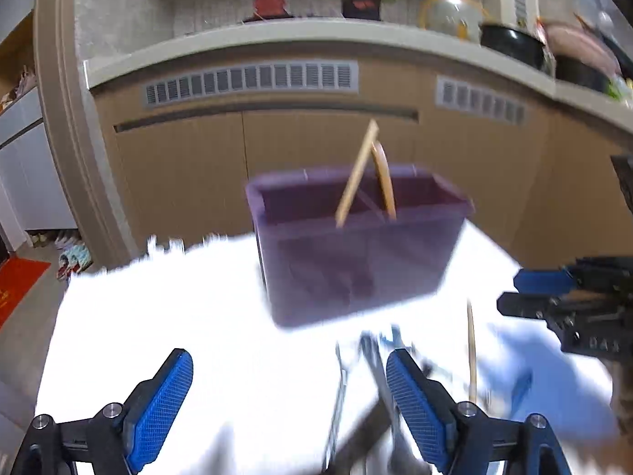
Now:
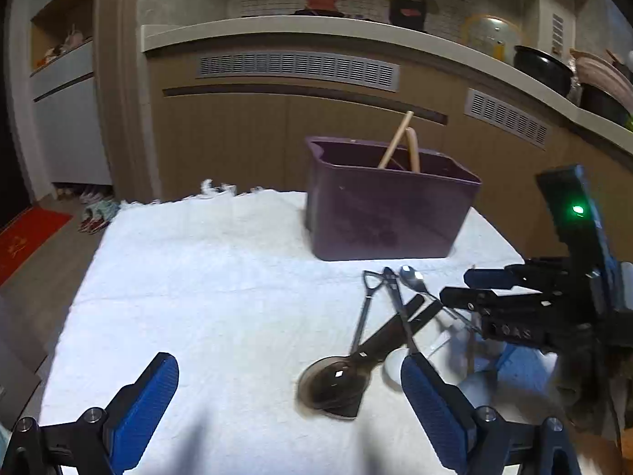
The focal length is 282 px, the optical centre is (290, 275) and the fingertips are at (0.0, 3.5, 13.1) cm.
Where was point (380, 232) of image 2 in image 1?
[353, 281]
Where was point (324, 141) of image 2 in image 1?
[269, 186]
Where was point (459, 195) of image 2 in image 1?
[446, 214]
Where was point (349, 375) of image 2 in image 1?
out of view
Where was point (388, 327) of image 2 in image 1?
[368, 412]
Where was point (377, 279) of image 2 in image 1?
[352, 351]
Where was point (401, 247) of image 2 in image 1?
[381, 293]
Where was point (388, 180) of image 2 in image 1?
[353, 233]
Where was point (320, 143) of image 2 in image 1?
[263, 192]
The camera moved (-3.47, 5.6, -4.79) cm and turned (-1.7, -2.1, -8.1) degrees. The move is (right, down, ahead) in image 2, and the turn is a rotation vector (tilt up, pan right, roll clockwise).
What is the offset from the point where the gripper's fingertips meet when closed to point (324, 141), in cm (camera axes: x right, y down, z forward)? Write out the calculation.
Same point in image 1: (269, 186)
Lens distortion: too large to triangulate
Depth by eye ≈ 27.2 cm
Right of the camera ≈ 3.7 cm
Down from the camera ≈ -14.2 cm
From the fingertips = (right, down, depth) − fingertips = (3.7, -14.2, 27.2) − (0.0, 3.5, 13.1) = (3.7, -17.7, 14.1) cm
Between the fingers? no
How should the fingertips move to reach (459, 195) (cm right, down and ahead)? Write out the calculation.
Same point in image 1: (446, 214)
Lens distortion: too large to triangulate
Depth by eye ≈ 24.8 cm
Right of the camera ≈ 17.7 cm
Down from the camera ≈ -8.3 cm
From the fingertips = (right, down, depth) − fingertips = (17.7, -8.3, 24.8) − (0.0, 3.5, 13.1) = (17.7, -11.8, 11.7) cm
Between the fingers? no
